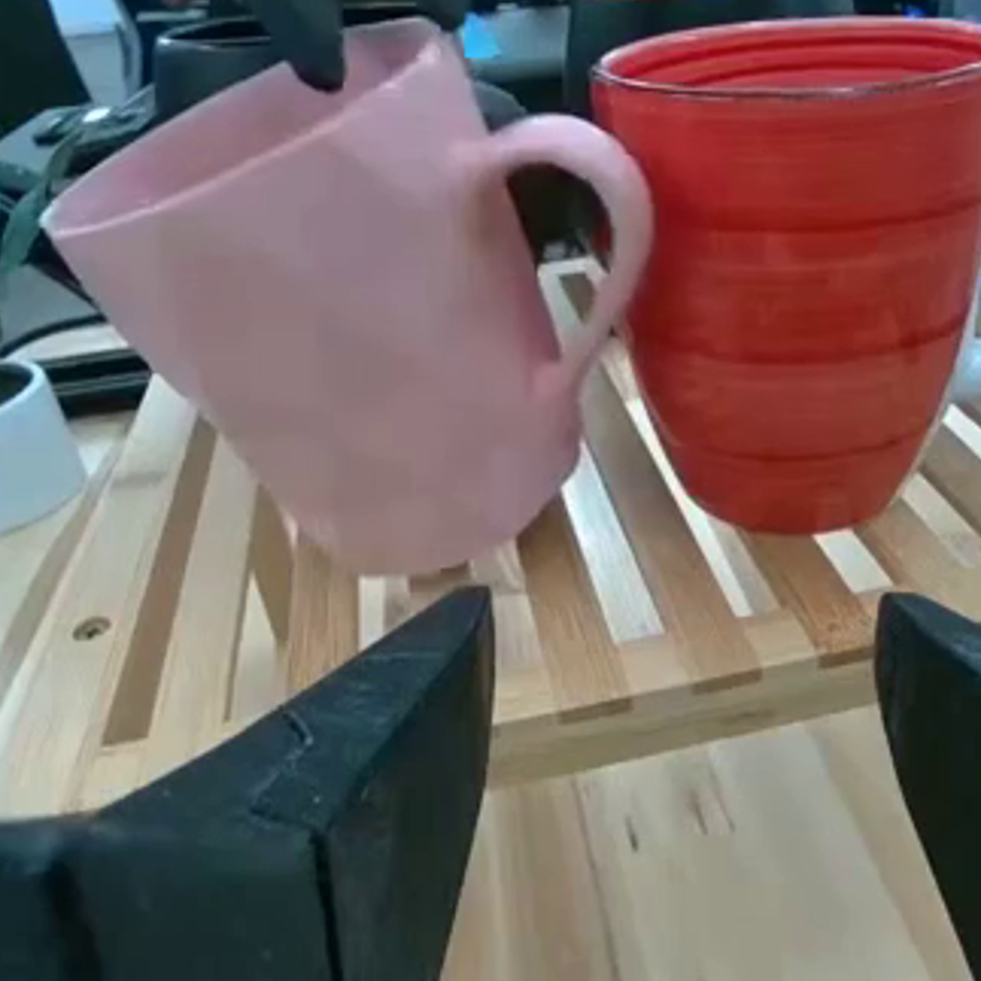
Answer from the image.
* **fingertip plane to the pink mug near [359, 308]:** 80 mm
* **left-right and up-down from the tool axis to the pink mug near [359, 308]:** Left: 55 mm / up: 21 mm
